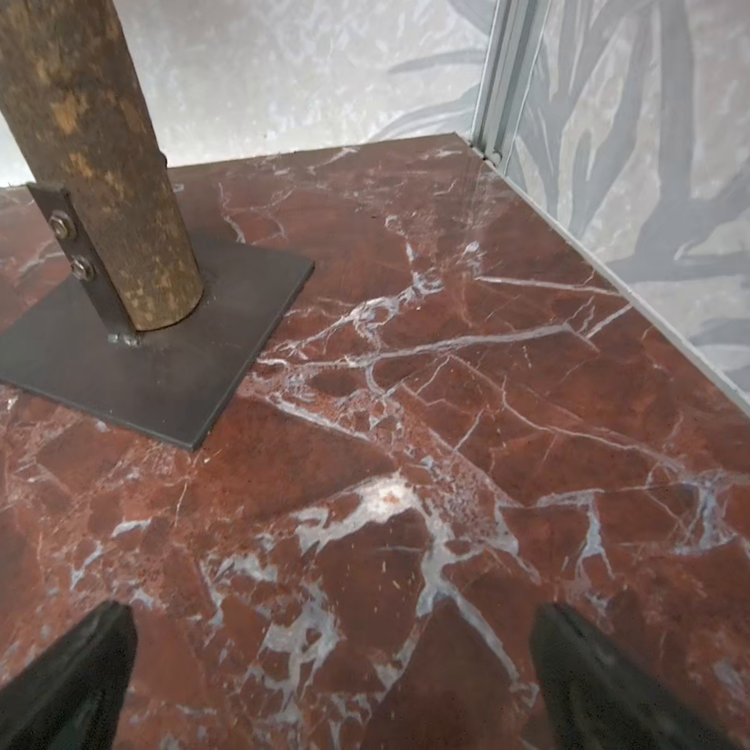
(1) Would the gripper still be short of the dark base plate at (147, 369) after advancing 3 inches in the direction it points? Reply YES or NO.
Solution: YES
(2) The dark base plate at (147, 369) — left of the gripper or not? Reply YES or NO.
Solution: YES
